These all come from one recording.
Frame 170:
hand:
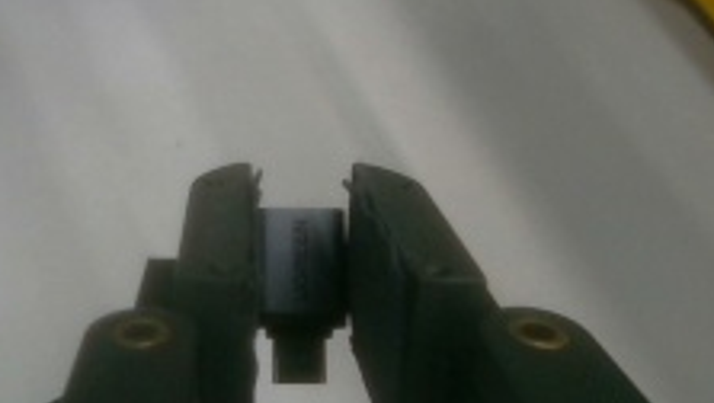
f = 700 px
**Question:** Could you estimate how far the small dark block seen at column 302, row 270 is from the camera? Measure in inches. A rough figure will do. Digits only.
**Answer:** 3

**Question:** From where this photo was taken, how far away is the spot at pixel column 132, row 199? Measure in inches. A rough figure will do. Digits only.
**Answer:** 7

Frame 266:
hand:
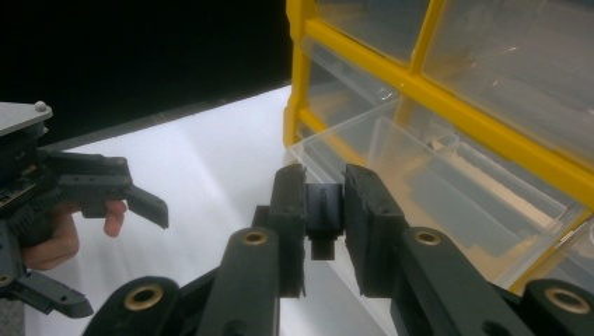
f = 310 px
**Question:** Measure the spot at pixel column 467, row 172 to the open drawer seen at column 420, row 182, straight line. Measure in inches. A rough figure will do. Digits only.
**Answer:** 1

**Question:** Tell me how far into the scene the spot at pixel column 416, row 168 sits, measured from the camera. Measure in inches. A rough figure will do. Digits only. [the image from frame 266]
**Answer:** 8

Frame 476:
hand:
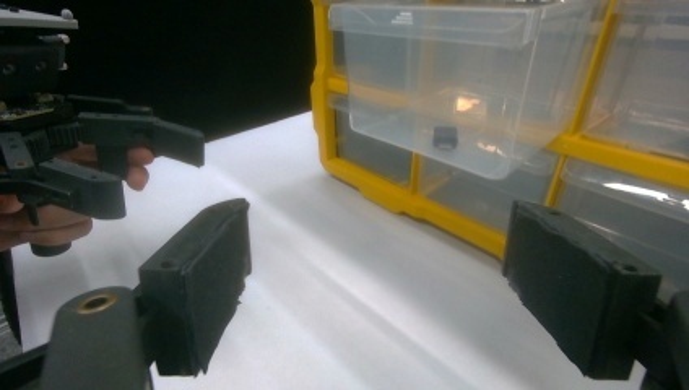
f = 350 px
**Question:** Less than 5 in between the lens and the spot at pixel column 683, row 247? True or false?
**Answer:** False.

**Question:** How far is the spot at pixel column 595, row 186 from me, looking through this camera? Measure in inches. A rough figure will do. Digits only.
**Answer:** 9

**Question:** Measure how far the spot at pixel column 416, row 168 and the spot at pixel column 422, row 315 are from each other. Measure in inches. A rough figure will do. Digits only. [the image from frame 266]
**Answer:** 6

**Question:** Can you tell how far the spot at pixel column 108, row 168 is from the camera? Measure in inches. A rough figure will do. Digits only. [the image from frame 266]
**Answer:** 10

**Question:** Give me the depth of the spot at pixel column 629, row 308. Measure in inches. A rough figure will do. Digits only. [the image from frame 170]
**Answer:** 8

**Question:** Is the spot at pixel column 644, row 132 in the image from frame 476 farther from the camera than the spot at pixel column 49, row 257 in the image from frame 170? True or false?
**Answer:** True.

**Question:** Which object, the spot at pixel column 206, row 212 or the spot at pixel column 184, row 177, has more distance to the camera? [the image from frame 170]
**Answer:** spot at pixel column 184, row 177

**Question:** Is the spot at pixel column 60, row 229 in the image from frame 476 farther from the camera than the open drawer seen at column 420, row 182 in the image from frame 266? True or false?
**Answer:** True.

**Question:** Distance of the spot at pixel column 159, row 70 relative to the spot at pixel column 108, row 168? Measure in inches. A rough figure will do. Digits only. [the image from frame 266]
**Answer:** 39

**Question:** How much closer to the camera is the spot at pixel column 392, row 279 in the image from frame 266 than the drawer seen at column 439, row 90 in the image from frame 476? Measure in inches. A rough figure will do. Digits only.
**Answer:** 4

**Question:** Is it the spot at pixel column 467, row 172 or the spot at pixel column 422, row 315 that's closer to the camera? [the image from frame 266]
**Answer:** spot at pixel column 422, row 315

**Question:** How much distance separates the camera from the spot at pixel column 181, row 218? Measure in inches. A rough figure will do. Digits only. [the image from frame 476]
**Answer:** 14

